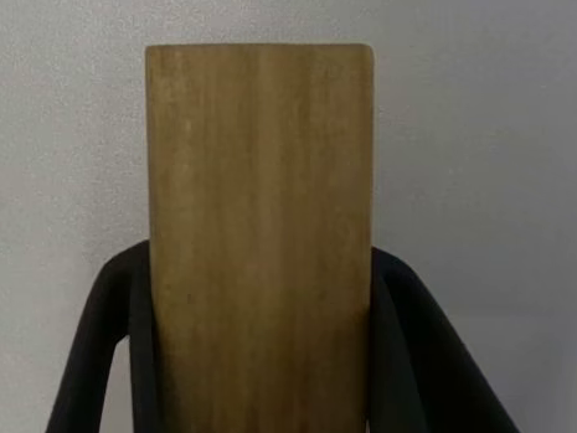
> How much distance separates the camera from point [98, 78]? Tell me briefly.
That's 12.4 cm.
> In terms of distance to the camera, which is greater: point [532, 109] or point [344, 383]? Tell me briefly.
point [532, 109]
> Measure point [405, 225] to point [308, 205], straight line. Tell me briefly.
Close to 3.1 cm.
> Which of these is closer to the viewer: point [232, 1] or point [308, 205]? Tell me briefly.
Point [308, 205] is in front.
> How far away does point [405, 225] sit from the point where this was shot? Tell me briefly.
12.8 cm from the camera.
